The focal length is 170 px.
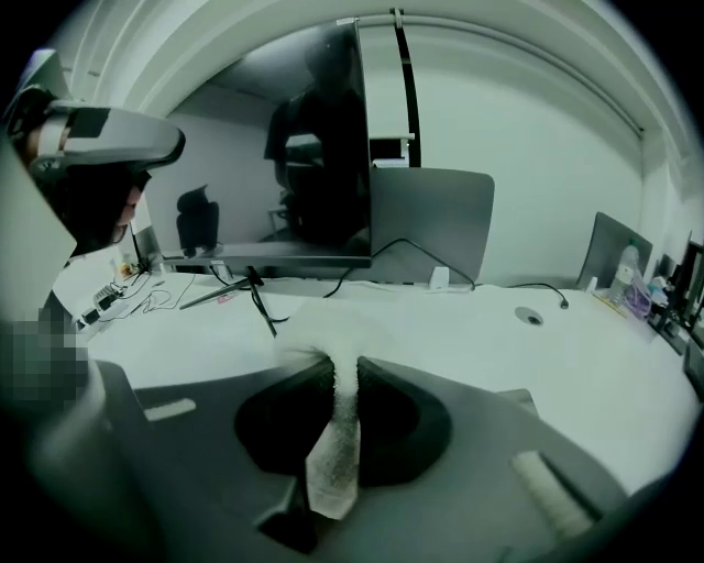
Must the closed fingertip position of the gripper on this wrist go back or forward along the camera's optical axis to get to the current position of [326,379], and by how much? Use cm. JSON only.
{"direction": "back", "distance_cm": 1.9}

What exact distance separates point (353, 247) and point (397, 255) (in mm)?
134

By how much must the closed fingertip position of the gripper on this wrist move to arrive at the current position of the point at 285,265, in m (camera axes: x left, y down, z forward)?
(0.096, -0.069, 0.144)

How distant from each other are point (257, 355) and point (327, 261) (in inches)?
6.75

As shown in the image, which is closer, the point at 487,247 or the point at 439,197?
the point at 439,197

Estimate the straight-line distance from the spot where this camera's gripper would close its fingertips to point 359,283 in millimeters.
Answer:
262

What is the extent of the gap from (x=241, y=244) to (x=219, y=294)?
206mm

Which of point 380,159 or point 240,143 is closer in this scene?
point 240,143

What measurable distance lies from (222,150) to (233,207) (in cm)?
8.9

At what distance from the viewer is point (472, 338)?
20.4cm

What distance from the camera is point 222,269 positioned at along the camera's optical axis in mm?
418

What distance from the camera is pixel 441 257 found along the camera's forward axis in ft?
0.958

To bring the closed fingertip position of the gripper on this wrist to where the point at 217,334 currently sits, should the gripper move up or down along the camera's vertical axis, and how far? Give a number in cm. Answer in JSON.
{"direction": "down", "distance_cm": 5.4}

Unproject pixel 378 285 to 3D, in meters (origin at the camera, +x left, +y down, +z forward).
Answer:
(-0.062, 0.021, 0.354)

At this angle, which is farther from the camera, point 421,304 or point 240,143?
point 421,304

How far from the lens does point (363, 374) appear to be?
0.090m

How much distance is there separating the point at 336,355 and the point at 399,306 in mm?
218

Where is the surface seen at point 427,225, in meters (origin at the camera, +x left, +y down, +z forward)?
(-0.137, -0.089, 0.273)

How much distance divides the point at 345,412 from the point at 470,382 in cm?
15.7

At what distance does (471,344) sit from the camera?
0.194m

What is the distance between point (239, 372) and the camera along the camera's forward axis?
0.180m

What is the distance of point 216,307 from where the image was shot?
0.317 m

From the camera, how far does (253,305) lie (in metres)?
0.322

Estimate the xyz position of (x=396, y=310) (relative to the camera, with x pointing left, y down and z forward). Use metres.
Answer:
(-0.081, 0.062, 0.282)

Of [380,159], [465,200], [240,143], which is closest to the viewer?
[240,143]

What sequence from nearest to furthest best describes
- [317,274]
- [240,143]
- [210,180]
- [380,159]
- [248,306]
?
[240,143] → [210,180] → [248,306] → [317,274] → [380,159]

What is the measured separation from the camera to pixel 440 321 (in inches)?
9.66
